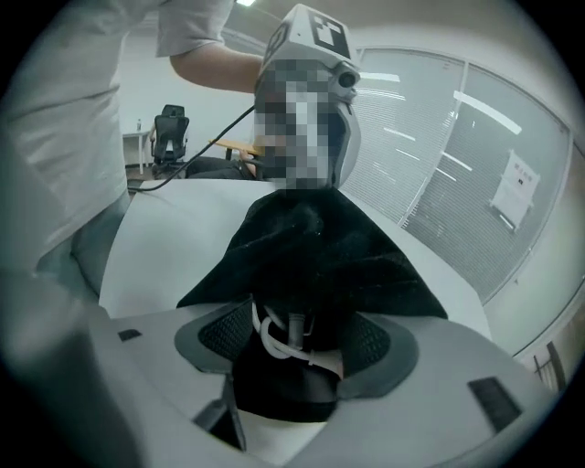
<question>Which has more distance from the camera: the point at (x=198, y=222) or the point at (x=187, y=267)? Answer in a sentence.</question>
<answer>Depth comparison of the point at (x=187, y=267) and the point at (x=198, y=222): the farther is the point at (x=198, y=222).</answer>
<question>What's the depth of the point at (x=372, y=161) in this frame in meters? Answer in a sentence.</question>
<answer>The point at (x=372, y=161) is at a depth of 1.02 metres.</answer>
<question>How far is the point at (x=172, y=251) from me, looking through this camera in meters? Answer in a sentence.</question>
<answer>Along the camera's viewing axis, the point at (x=172, y=251) is 0.15 metres out.</answer>
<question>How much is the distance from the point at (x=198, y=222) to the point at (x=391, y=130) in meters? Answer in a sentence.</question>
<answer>A straight line from the point at (x=198, y=222) to the point at (x=391, y=130) would be 1.39 metres long.</answer>
